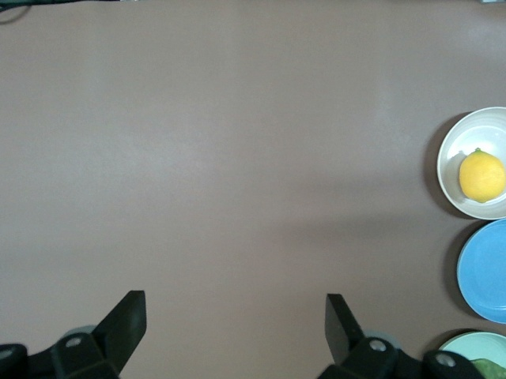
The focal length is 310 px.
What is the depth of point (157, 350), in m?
0.58
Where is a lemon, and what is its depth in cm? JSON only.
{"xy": [482, 177], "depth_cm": 49.9}
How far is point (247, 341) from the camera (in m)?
0.58
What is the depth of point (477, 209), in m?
0.55
